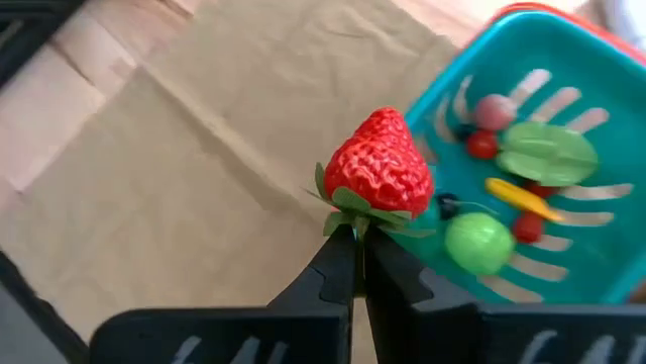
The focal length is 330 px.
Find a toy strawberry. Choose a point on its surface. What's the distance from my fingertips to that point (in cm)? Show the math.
Where the fingertips would meet: pixel (361, 238), depth ≈ 10.9 cm
Toy strawberry: pixel (379, 166), depth ≈ 10.2 cm
Forward = object depth − fingertip depth = 10.2 − 10.9 = -0.7 cm
Right of the fingertips ≈ 0.5 cm
Down from the fingertips ≈ -2.3 cm
Total distance = √(forward² + right² + down²) = √((-0.7)² + 0.5² + (-2.3)²) = 2.5 cm
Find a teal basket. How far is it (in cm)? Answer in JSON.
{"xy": [611, 89], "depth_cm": 23.9}
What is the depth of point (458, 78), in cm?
23.9
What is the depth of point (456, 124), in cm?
30.7
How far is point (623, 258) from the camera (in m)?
0.203
